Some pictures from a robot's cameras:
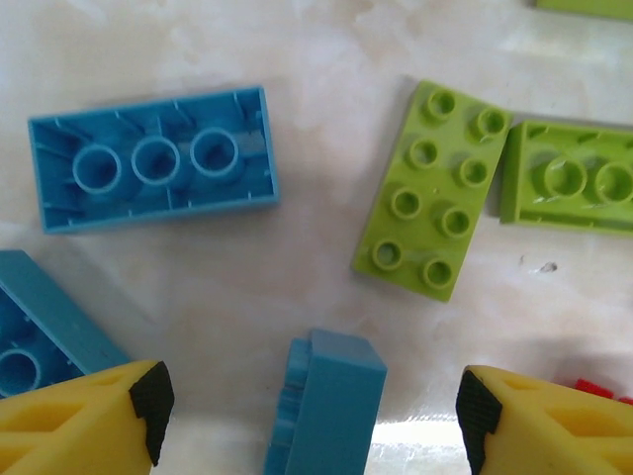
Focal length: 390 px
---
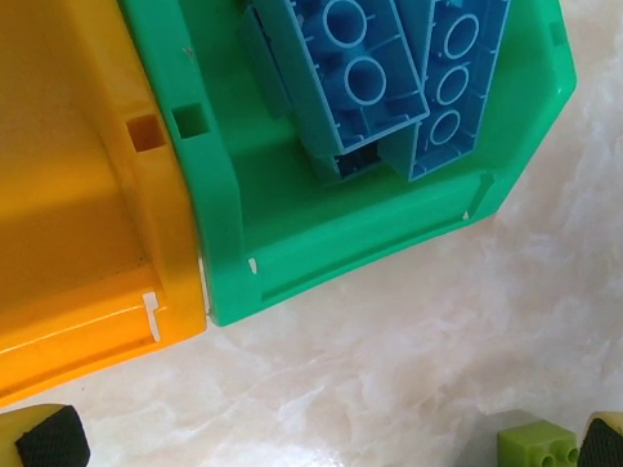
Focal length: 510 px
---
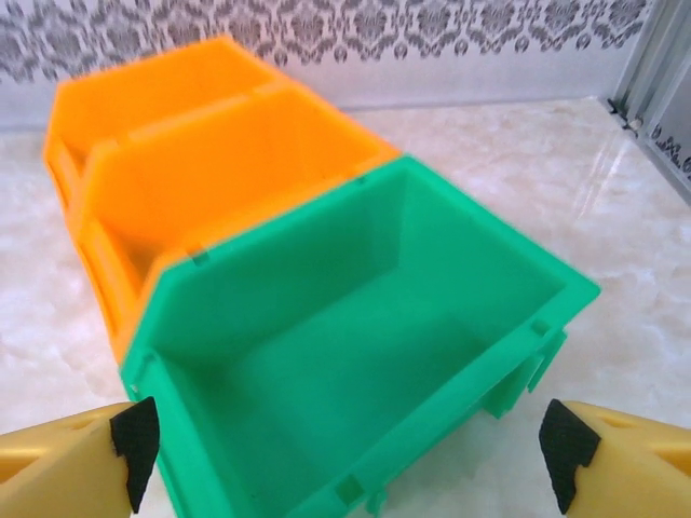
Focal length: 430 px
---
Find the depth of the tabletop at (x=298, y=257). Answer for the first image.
The tabletop at (x=298, y=257) sits 12.7 cm from the camera.
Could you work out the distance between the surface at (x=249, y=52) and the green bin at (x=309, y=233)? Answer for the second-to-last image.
Taking depth into account, the surface at (x=249, y=52) and the green bin at (x=309, y=233) are 7.0 cm apart.
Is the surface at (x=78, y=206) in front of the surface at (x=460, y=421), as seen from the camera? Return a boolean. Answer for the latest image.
false
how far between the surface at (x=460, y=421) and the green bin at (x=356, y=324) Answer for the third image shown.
Measured point to point, the surface at (x=460, y=421) and the green bin at (x=356, y=324) are 7.9 cm apart.
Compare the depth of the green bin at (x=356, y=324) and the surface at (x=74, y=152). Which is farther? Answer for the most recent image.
Of the green bin at (x=356, y=324) and the surface at (x=74, y=152), the one sitting further away is the surface at (x=74, y=152).
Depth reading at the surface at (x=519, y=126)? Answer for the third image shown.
From the lens, the surface at (x=519, y=126) is about 39.5 cm away.
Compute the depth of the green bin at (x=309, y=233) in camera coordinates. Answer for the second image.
The image puts the green bin at (x=309, y=233) at a depth of 16.1 cm.
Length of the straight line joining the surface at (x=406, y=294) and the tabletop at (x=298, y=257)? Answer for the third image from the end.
A string stretched from the surface at (x=406, y=294) to the tabletop at (x=298, y=257) would measure 3.7 cm.
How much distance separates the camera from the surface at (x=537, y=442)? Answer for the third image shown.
Judging by eye, the surface at (x=537, y=442) is 20.4 cm from the camera.
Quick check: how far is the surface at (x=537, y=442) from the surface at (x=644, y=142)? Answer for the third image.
The direct distance between the surface at (x=537, y=442) and the surface at (x=644, y=142) works out to 31.9 cm.
